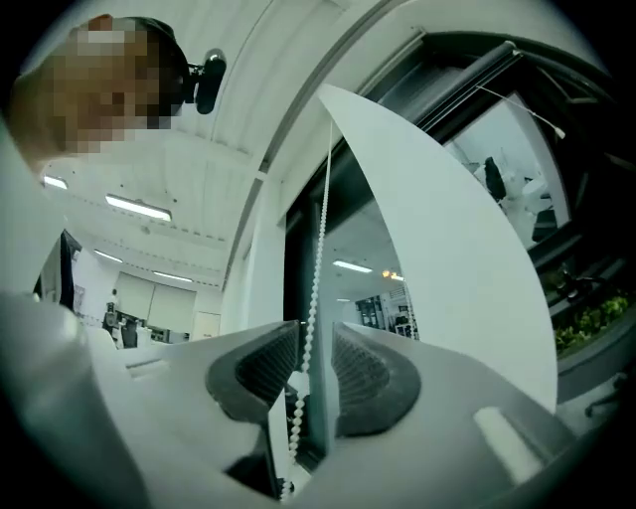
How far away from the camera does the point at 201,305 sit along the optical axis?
159.48 inches

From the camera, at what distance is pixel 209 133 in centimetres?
96.4

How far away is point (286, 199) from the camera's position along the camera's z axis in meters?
0.988

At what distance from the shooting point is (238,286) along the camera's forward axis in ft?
6.870

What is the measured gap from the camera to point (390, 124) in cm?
13.6

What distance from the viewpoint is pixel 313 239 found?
1160 mm

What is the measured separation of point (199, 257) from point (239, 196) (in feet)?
7.945

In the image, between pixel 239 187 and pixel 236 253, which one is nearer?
pixel 239 187

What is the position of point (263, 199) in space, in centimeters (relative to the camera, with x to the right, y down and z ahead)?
(-40.6, -37.9, 104.9)

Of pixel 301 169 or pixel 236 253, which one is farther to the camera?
pixel 236 253

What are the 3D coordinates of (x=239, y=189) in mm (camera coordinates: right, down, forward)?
(-905, -702, 1549)

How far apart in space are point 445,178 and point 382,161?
0.078 metres

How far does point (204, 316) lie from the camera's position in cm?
386.9

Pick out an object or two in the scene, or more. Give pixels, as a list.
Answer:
- chain (315, 279)

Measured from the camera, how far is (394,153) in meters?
0.127

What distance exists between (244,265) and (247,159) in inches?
60.60

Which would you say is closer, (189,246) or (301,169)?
(301,169)

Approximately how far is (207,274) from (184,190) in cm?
277.0
